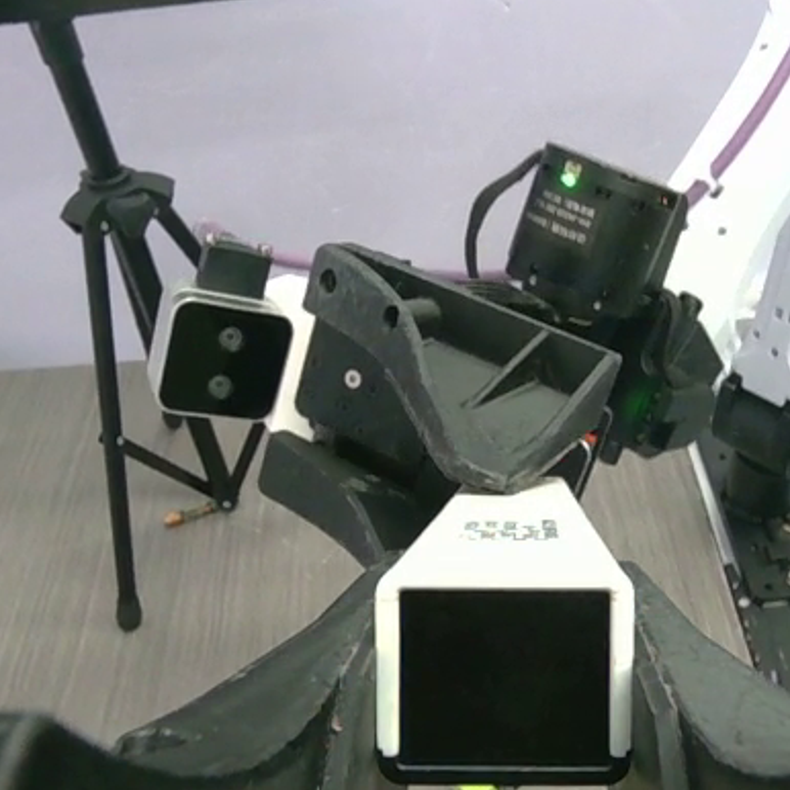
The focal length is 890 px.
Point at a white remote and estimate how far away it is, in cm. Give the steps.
Location: (502, 561)
Opposite edges: (373, 636), (633, 631)
Span in the image = √((633 - 373)² + (636 - 631)²) = 260 px
Physical span ≈ 3.0 cm
Distance from the camera = focal length × physical span / span in the image = 890 × 3.0 / 260 = 10.3 cm
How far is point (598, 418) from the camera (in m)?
0.251
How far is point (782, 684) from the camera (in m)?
0.637
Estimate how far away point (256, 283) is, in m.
0.309
